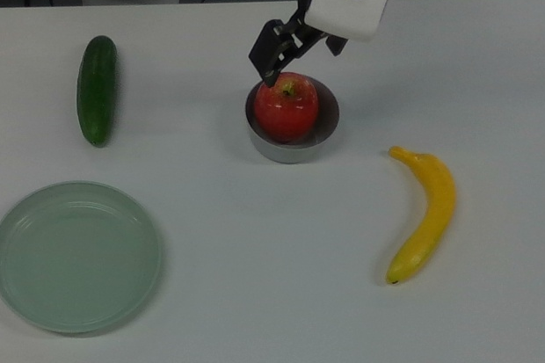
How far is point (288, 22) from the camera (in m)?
0.78
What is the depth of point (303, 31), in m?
0.79
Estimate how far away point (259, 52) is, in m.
0.82
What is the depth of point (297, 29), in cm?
78.6
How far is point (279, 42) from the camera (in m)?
0.78
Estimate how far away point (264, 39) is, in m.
0.79
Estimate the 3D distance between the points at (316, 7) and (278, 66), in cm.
15.2
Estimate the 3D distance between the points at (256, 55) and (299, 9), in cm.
6.9
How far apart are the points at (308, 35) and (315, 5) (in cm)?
12.4
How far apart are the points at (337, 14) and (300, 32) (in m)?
0.11
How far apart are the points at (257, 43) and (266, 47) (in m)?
0.01
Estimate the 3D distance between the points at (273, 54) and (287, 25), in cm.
3.1
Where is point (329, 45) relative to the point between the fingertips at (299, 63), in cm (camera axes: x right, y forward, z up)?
3.6, 1.0, 2.4
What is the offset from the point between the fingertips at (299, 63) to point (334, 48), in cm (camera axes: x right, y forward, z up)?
4.1, 0.5, 1.8
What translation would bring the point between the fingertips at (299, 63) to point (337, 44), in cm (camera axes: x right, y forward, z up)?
4.3, -0.7, 2.0
